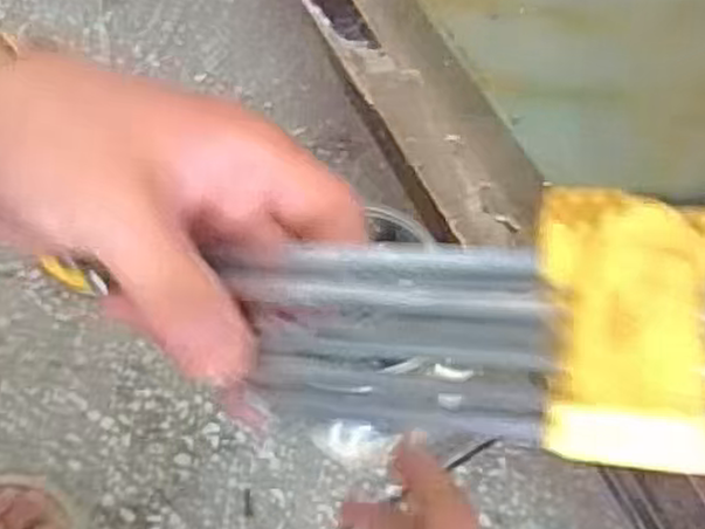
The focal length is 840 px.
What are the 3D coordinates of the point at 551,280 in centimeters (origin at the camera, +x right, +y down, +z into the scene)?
(4.8, 0.4, 19.8)

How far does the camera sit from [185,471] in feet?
2.032

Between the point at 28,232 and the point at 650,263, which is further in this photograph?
the point at 28,232

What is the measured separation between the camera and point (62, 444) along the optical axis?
631 millimetres

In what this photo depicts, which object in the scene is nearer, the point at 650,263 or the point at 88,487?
the point at 650,263

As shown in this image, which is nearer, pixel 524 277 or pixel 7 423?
pixel 524 277

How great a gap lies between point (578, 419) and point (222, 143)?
12.3 cm

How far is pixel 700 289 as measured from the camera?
0.580 ft

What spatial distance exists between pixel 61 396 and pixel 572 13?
0.448 metres

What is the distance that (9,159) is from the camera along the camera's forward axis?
22.6 centimetres

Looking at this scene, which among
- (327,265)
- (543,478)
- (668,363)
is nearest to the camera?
(668,363)

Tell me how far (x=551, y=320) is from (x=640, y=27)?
0.376 m

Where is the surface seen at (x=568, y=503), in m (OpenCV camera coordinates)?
(0.154, 0.168, 0.588)

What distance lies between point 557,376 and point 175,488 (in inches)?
18.76

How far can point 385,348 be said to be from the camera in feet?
0.718

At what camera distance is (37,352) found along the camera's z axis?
0.654m

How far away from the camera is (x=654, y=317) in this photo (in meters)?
0.179

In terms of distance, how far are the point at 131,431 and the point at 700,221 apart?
522mm

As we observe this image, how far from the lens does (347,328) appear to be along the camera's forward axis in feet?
0.740

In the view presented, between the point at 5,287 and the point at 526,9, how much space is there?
0.437 m

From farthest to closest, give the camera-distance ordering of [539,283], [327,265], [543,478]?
1. [543,478]
2. [327,265]
3. [539,283]

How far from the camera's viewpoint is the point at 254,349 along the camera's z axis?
23.3 centimetres

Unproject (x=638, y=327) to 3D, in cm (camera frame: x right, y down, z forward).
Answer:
(6.4, 1.4, 18.0)
